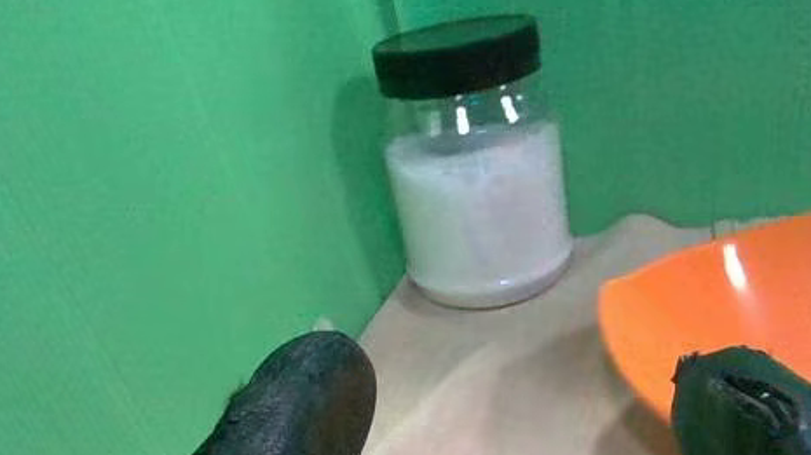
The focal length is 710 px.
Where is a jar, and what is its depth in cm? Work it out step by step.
Position in the image: (471, 143)
Edge pixels: (391, 180), (559, 147)
Apparent size = √((559 − 391)² + (180 − 147)²) = 171 px
Actual size ≈ 10.2 cm
Depth = focal length × actual size / apparent size = 710 × 10.2 / 171 = 42.4 cm
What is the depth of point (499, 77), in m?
0.376
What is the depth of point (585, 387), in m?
0.350
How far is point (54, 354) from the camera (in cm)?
24.7
